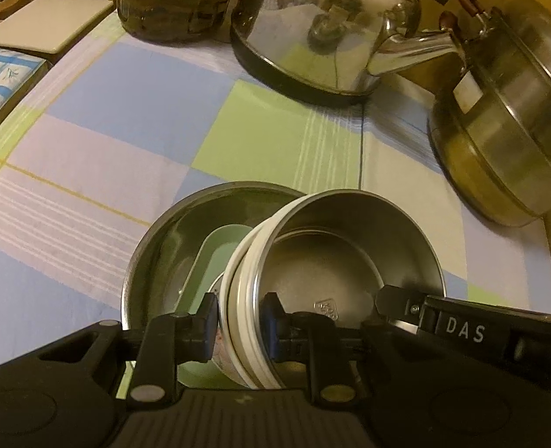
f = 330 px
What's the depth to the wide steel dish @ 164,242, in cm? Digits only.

22.9

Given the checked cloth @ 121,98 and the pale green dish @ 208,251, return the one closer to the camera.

pale green dish

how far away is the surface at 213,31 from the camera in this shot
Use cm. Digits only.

38.9

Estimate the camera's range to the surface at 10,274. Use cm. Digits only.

19.6

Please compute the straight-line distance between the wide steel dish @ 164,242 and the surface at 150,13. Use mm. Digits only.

297

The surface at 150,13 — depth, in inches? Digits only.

12.5

